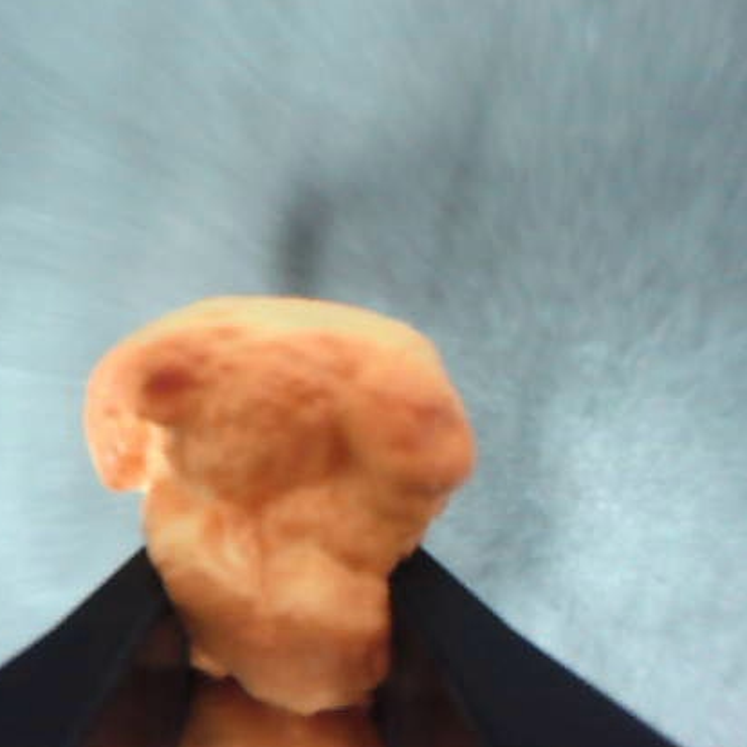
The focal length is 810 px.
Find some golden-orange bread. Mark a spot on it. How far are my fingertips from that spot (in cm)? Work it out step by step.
Where the fingertips would meet: at (282, 533), depth: about 12.3 cm
Golden-orange bread: at (291, 435), depth: about 8.8 cm
Forward = object depth - fingertip depth = 8.8 - 12.3 = -3.5 cm
Right of the fingertips: about 0.1 cm
Down from the fingertips: about -1.9 cm
Distance = sqrt(forward^2 + right^2 + down^2) = sqrt((-3.5)^2 + 0.1^2 + (-1.9)^2) = 4.0 cm
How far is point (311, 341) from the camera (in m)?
0.09
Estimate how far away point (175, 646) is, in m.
0.10
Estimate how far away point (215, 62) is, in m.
0.16
